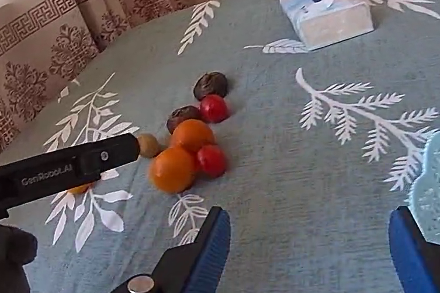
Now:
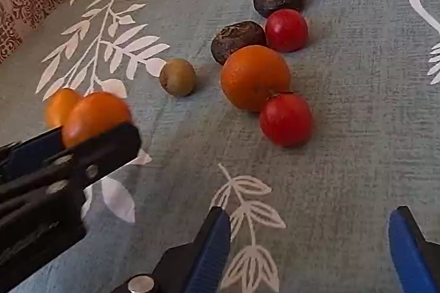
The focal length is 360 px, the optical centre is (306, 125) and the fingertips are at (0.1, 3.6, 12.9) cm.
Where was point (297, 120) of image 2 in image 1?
[218, 159]
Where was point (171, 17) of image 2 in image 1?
[138, 108]
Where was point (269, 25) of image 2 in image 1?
[202, 106]
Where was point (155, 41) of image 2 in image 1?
[129, 125]
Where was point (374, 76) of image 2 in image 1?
[266, 129]
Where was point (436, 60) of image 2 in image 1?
[306, 112]
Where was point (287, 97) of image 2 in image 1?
[209, 146]
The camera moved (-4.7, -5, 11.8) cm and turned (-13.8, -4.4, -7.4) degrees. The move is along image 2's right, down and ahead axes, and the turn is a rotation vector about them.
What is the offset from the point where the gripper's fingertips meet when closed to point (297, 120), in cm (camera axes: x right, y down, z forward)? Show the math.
In image 1: (218, 159)
Lens distortion: small
Without the rotation = (218, 159) rotated by (13.8, 4.4, 7.4) degrees = (248, 62)
Disparity in y = 62 - 120 = -58 px
Pixels from centre = 62 - 125 = -63 px
Depth = (focal length × move down - pixels from centre × move ahead) / disparity = (360 × (-5) - (-63) × 11.8) / (-58) = (-1800 - (-743.4)) / (-58) = -1056.6 / (-58) = 18.2 cm
Right of the camera = (x - centre x) × depth / focal length = (297 - 306) × 18.2 / 360 = -0.5 cm
Down from the camera = (y - centre y) × depth / focal length = (120 - 125) × 18.2 / 360 = -0.3 cm
From the fingertips = (right, down, depth) - fingertips = (-0.5, -0.3, 18.2) - (0.1, 3.6, 12.9) = (-0.6, -3.9, 5.3) cm
Would the fingertips close on that exact spot? no
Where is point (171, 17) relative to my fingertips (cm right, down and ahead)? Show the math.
In image 1: (138, 108)
Lens distortion: too large to triangulate
Estimated depth ≈ 31.5 cm
Right of the camera ≈ -12.8 cm
Down from the camera ≈ -10.4 cm
From the fingertips = (right, down, depth) - fingertips = (-12.8, -10.4, 31.5) - (0.1, 3.6, 12.9) = (-12.9, -14.0, 18.6) cm
Would the fingertips close on that exact spot? no
